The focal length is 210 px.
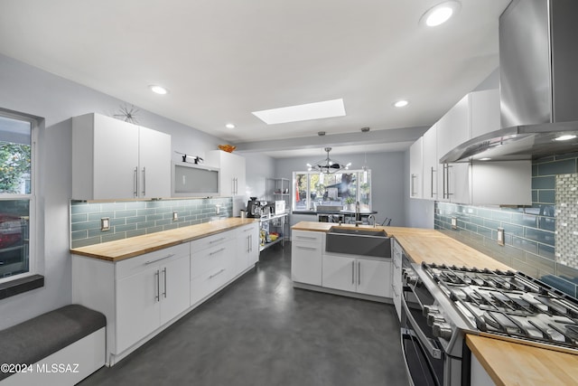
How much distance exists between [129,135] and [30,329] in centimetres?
165

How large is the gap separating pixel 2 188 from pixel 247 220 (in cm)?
267

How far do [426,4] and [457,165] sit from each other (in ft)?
3.81

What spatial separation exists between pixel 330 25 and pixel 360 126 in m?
2.01

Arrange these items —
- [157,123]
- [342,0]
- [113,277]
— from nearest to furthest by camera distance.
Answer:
[342,0]
[113,277]
[157,123]

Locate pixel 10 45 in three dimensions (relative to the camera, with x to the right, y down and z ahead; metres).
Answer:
(-1.93, -1.02, 1.46)

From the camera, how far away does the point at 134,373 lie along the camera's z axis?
62.6 inches

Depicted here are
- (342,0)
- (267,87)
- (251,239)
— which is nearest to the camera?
(342,0)

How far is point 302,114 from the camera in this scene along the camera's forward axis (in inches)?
112

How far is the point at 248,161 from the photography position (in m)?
5.03

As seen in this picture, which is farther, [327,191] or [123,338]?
[327,191]

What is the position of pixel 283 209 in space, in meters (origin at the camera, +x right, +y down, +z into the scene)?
(-0.15, 0.41, 5.34)

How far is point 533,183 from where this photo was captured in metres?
1.36

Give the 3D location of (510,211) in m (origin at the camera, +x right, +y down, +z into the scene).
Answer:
(1.61, 0.13, 1.54)

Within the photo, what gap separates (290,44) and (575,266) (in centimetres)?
204

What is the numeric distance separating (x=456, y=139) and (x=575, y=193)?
733mm

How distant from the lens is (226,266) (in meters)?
2.96

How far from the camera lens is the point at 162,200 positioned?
109 inches

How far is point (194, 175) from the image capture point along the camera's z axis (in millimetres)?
2945

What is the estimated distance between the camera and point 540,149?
1.11m

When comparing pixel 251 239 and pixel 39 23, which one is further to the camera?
pixel 251 239

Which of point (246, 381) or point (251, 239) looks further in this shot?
point (251, 239)

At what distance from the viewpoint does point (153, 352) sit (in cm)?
180
